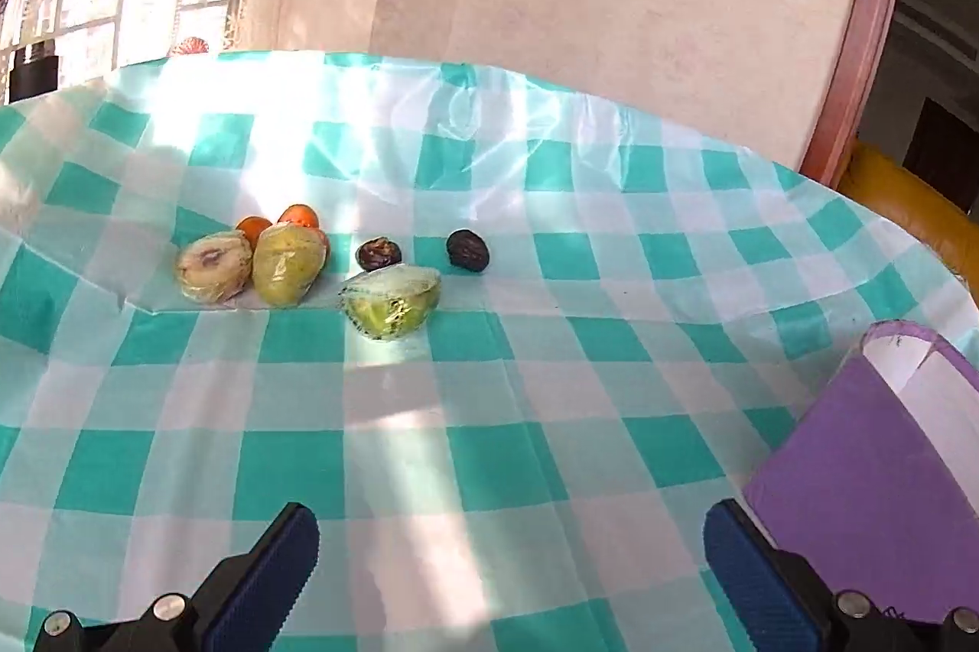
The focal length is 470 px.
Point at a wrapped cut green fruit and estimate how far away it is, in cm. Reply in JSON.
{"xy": [391, 300], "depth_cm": 27.4}
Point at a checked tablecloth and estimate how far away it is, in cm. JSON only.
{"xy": [438, 453], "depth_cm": 24.4}
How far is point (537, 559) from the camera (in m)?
0.208
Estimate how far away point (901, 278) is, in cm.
35.6
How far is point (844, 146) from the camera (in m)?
0.570
